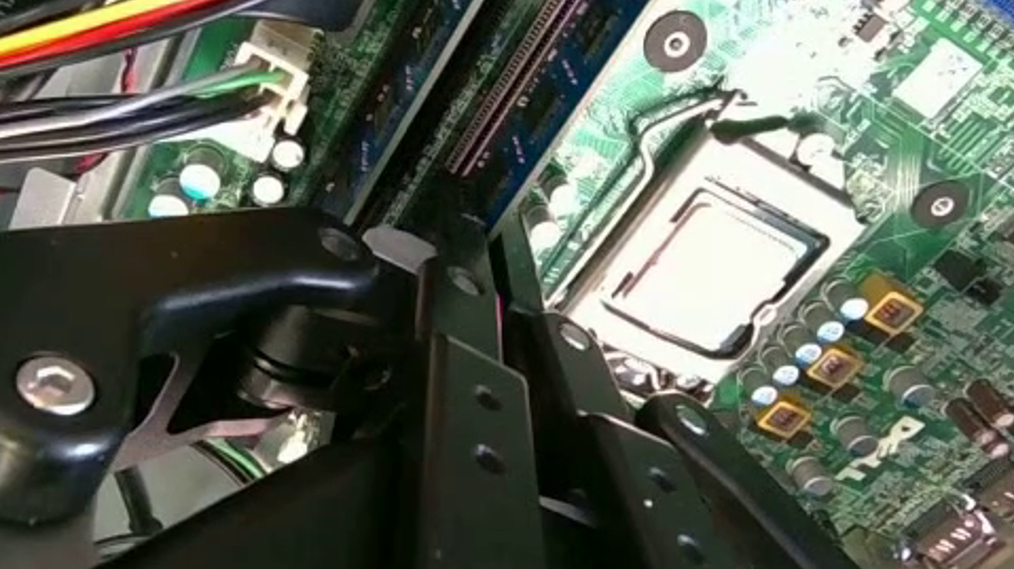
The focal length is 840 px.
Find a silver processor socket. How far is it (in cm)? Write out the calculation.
Pixel: (733, 229)
Edge pixels: (640, 359), (788, 161)
Span in the image = sqrt((788 - 640)^2 + (359 - 161)^2) = 247 px
Real span ≈ 5.5 cm
Depth = focal length * real span / span in the image = 840 * 5.5 / 247 = 18.7 cm
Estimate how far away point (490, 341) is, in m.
0.12
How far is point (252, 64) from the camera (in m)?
0.14
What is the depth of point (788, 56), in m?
0.16
